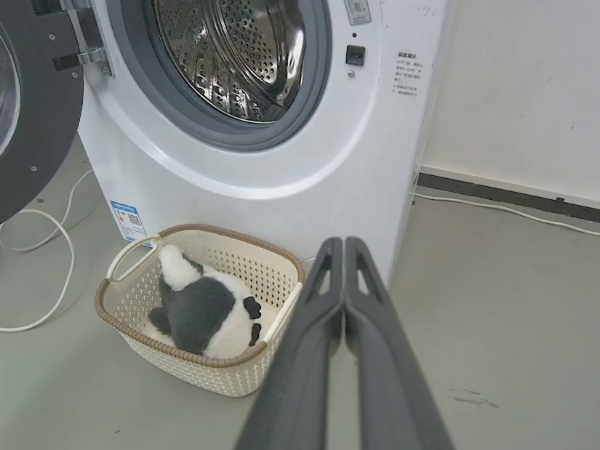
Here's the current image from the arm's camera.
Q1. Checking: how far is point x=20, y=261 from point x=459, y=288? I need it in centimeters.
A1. Best guess: 99.6 cm.

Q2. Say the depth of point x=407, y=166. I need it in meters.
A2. Depth: 0.462 m.

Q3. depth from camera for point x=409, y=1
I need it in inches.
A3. Approximately 14.0 in.

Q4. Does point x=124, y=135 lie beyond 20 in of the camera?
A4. Yes

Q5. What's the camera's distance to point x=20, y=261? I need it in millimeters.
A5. I'd estimate 862 mm.

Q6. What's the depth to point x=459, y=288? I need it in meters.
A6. Point x=459, y=288 sits about 0.762 m away.

